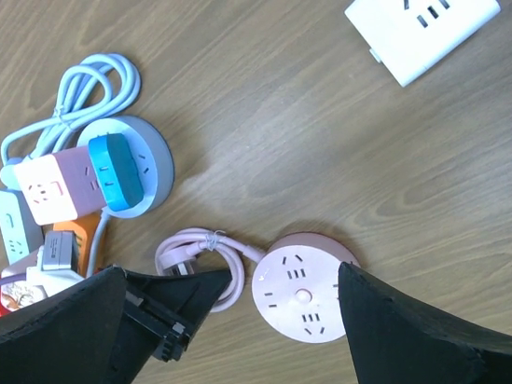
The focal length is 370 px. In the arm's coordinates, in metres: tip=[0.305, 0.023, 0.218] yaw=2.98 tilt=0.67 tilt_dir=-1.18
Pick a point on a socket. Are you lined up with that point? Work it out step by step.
Socket: at (410, 34)
Spot straight below the gripper: (324, 183)
Error right in the picture ≈ 0.057 m
Error up in the picture ≈ 0.104 m
Picture right, in the arm's axes = (cos(yaw), sin(yaw)) = (cos(2.98), sin(2.98)) = (-0.987, 0.161)
Picture up, in the arm's axes = (-sin(yaw), cos(yaw)) = (-0.161, -0.987)
Move = error right × picture right + error up × picture up = 0.057 × (-0.987, 0.161) + 0.104 × (-0.161, -0.987) = (-0.073, -0.093) m
Goal = tip + move = (0.305, 0.023) + (-0.073, -0.093) = (0.232, -0.070) m
Length of the move = √((-0.073)² + (-0.093)²) = 0.118 m
Lined up (within 0.02 m)? 0.118 ≥ 0.02, so no
